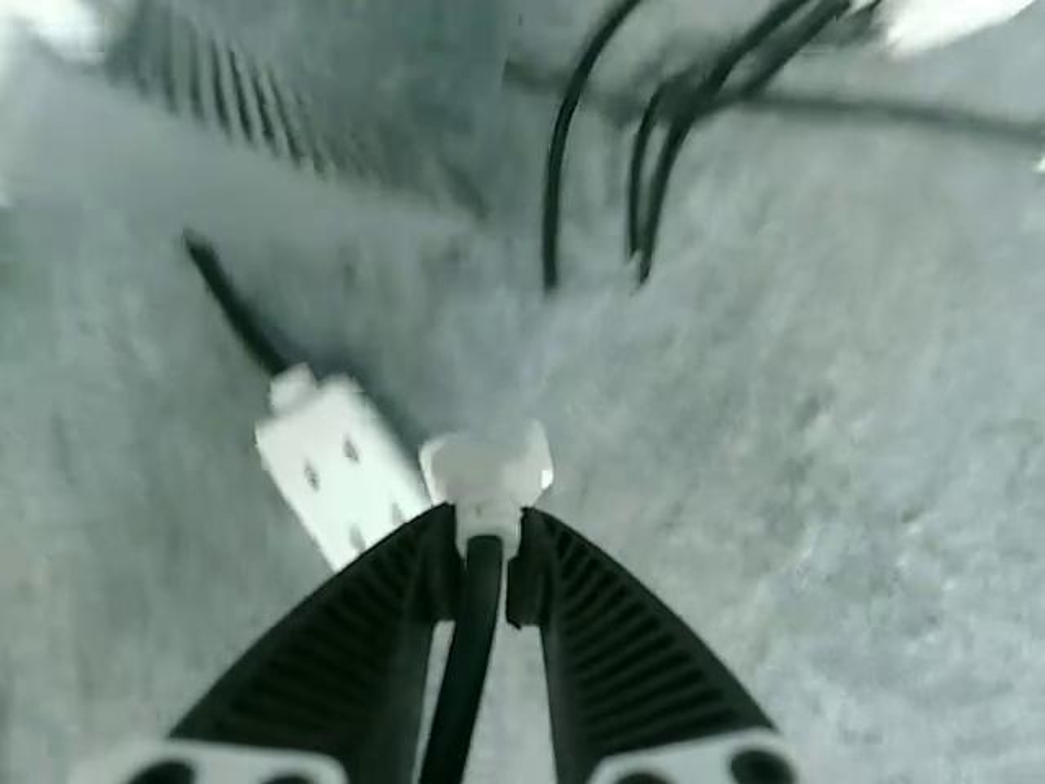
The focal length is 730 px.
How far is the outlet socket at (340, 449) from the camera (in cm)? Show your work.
Physical size ≈ 3.2 cm
Edge pixels: (279, 491), (383, 421)
Size in pixels = √((383 − 279)² + (491 − 421)²) = 125 px
Distance from the camera = focal length × physical size / size in pixels = 730 × 3.2 / 125 = 18.7 cm
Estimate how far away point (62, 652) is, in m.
0.20
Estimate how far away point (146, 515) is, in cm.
19.9
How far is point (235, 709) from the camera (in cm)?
8.1
